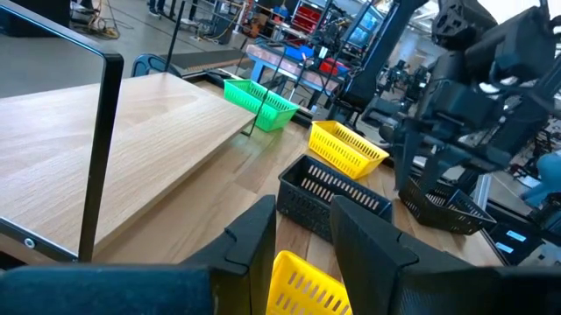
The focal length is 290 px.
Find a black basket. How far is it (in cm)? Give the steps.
Pixel: (444, 210)
Endpoints: (399, 194), (493, 219)
Size in pixels = √((493 - 399)² + (219 - 194)²) = 97 px
True size ≈ 18.5 cm
Depth = focal length × true size / size in pixels = 290 × 18.5 / 97 = 55.3 cm
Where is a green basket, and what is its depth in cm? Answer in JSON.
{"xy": [237, 93], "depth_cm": 61.9}
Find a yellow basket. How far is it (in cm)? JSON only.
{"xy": [339, 145], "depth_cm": 57.3}
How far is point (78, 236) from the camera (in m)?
0.195
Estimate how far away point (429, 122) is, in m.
0.359
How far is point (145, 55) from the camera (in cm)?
59.9
